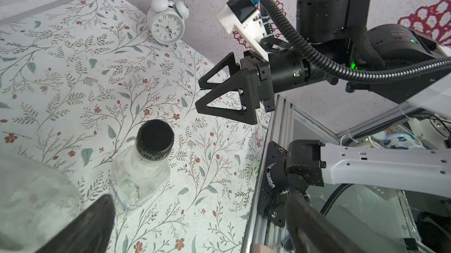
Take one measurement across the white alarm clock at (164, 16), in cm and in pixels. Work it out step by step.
True size ~ 10.6 cm
Edges: (147, 11), (184, 22)
Apparent size = sqrt((184 - 147)**2 + (22 - 11)**2) = 39 px
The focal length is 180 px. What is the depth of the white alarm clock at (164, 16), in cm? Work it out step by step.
Distance from the camera = focal length * true size / apparent size = 180 * 10.6 / 39 = 48.9 cm
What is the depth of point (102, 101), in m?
0.406
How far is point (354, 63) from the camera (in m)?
0.219
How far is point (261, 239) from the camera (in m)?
0.385
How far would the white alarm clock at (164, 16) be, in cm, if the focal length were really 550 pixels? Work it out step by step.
Distance from the camera = focal length * true size / apparent size = 550 * 10.6 / 39 = 149.5 cm
